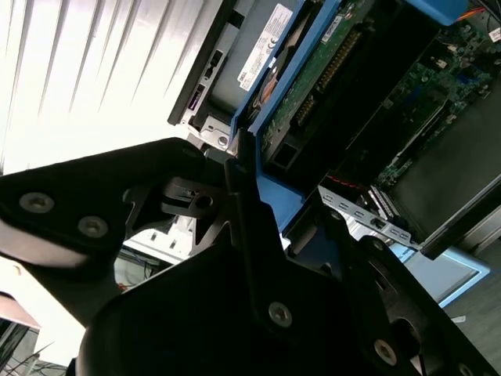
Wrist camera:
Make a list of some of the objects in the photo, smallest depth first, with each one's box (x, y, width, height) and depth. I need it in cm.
1. green circuit board: [261, 0, 112, 152]; 11.9 cm
2. blue plastic drive caddy: [231, 0, 236, 232]; 13.2 cm
3. green circuit board: [375, 21, 126, 169]; 41.3 cm

